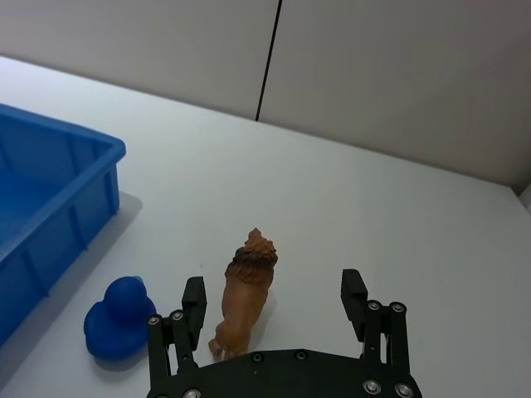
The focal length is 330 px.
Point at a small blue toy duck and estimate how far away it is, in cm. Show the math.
Position in the image: (119, 317)
Edge pixels: (106, 360), (133, 276)
Size in pixels = sqrt((133 - 106)**2 + (360 - 276)**2) = 88 px
Physical size ~ 5.7 cm
Depth = focal length * physical size / size in pixels = 330 * 5.7 / 88 = 21.4 cm
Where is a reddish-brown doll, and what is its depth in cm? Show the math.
Position in the image: (245, 292)
Edge pixels: (224, 290), (265, 303)
Size in pixels = sqrt((265 - 224)**2 + (303 - 290)**2) = 43 px
Physical size ~ 3.0 cm
Depth = focal length * physical size / size in pixels = 330 * 3.0 / 43 = 23.0 cm
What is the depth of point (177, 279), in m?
0.28
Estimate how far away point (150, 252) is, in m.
0.30
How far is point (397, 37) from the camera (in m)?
0.42
